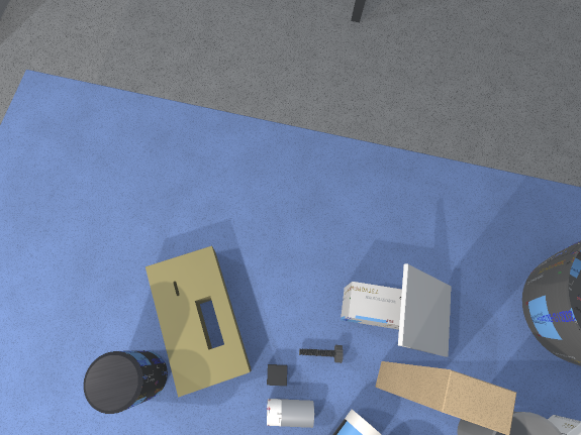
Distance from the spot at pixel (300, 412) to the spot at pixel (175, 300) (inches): 8.7
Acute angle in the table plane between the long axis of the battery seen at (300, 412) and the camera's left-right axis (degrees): 2
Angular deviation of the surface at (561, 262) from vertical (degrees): 3
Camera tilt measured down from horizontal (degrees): 72
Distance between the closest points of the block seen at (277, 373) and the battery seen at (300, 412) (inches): 0.7
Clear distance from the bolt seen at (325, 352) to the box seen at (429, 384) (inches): 2.1
